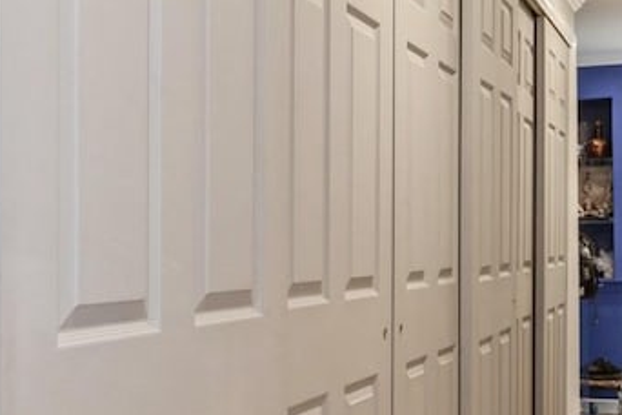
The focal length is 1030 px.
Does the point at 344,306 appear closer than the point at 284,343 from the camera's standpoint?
No

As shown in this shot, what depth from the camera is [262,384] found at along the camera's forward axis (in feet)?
5.59

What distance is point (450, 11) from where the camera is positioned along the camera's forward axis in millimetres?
3032

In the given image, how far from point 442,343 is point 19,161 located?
200 cm

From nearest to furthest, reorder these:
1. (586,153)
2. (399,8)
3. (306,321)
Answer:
(306,321)
(399,8)
(586,153)

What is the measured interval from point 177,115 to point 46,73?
317mm

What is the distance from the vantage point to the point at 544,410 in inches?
174

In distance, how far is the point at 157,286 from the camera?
1.39 m

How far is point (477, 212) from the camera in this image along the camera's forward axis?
10.5 ft

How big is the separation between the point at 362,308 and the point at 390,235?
264 millimetres

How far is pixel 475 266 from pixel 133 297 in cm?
198

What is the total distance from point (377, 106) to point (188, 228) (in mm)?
1012

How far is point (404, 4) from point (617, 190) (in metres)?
5.01

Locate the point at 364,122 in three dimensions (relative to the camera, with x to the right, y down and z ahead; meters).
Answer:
(0.12, -0.19, 2.31)

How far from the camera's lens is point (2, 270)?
1.05 m

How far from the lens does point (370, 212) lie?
7.65 ft

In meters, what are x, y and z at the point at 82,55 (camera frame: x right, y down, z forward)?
(-0.27, -0.18, 1.23)

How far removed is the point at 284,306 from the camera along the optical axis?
1.80m

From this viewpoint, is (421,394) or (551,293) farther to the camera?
(551,293)

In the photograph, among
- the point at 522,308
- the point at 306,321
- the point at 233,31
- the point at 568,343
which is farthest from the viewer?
the point at 568,343

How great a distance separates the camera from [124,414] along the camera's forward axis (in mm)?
1286

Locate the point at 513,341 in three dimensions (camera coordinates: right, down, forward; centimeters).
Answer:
(75, 50, 383)

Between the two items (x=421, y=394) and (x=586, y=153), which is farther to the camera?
(x=586, y=153)
